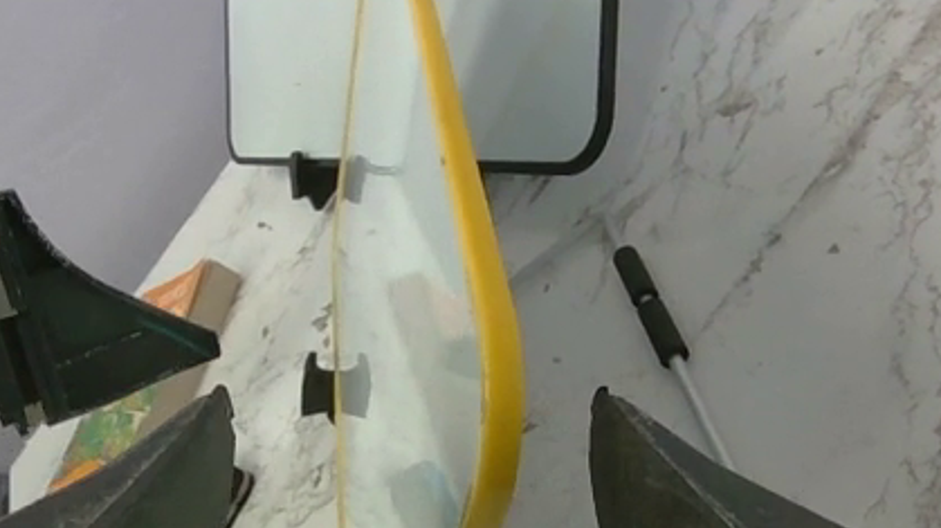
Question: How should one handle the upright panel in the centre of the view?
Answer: Grasp it gently by its edges.

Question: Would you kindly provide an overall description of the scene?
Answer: A glossy, pale panel with a yellow border stands upright in the middle of a white, marble-patterned surface, with another pale panel behind it. A slender rod lies to the right, and a printed box is partly visible on the left. Dark parts of what appears to be a gripper intrude from the left and lower edges.

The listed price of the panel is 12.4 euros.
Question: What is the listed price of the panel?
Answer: 12.4 euros

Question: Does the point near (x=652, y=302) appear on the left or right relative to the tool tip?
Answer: right

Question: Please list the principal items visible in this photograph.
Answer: A yellow-edged panel, a dark-edged white panel, a thin rod with black grips, small black clip-like parts, a colourfully printed box and dark gripper parts are visible.

